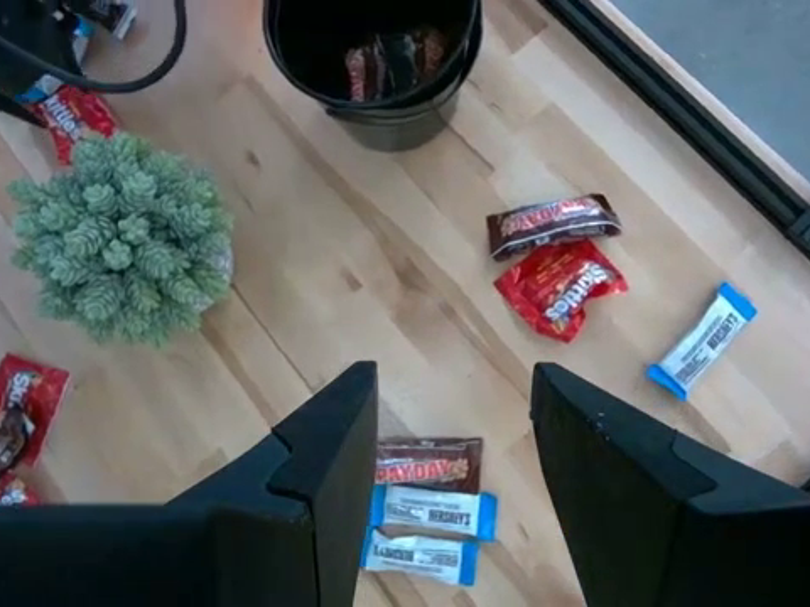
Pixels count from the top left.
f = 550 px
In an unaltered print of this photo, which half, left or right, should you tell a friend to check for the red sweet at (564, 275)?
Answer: right
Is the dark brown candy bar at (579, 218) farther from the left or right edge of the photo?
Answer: left
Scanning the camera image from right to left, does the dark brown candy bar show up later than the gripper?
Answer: no
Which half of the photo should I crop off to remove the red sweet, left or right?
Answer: right
